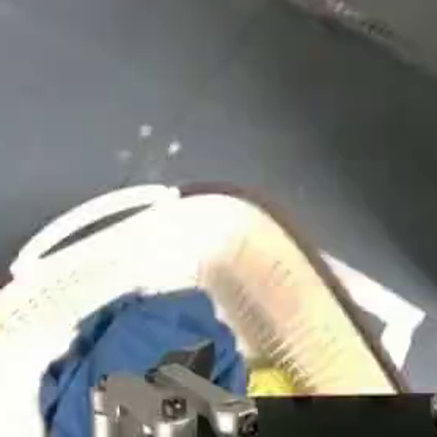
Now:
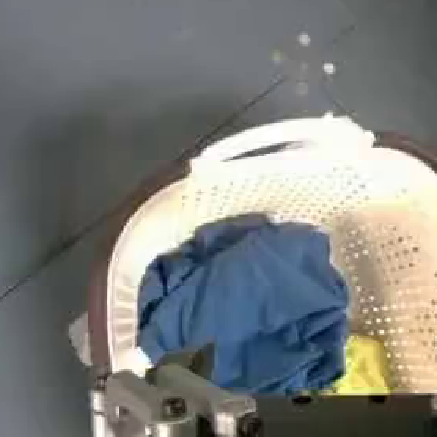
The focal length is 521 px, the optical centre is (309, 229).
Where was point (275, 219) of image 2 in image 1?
[149, 293]
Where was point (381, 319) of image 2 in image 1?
[280, 350]
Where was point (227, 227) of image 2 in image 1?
[101, 314]
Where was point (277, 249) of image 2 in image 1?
[150, 317]
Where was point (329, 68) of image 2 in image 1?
[174, 147]
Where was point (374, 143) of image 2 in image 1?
[181, 195]
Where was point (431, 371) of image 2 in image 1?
[328, 377]
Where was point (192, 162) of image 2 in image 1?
[12, 269]
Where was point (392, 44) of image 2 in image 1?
[227, 109]
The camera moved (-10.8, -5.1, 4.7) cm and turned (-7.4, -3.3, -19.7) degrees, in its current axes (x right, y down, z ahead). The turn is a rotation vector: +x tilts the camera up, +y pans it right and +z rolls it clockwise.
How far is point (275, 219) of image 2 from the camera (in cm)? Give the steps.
Match in image 1: (149, 293)
Lens distortion: small
Without the rotation = (149, 293) rotated by (7.4, 3.3, 19.7) degrees = (180, 175)
Disparity in x = 180 - 275 = -95 px
Pixels from centre = 180 - 309 = -129 px
Depth = (focal length * move right - pixels from centre * move ahead) / disparity = (521 * (-10.8) - (-129) * 4.7) / (-95) = (-5626.8 - (-606.3)) / (-95) = -5020.5 / (-95) = 52.8 cm
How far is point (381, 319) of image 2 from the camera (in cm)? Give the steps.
Match in image 1: (280, 350)
Lens distortion: small
Without the rotation = (280, 350) rotated by (7.4, 3.3, 19.7) degrees = (283, 270)
Disparity in x = 283 - 381 = -98 px
Pixels from centre = 283 - 309 = -26 px
Depth = (focal length * move right - pixels from centre * move ahead) / disparity = (521 * (-10.8) - (-26) * 4.7) / (-98) = (-5626.8 - (-122.2)) / (-98) = -5504.6 / (-98) = 56.2 cm
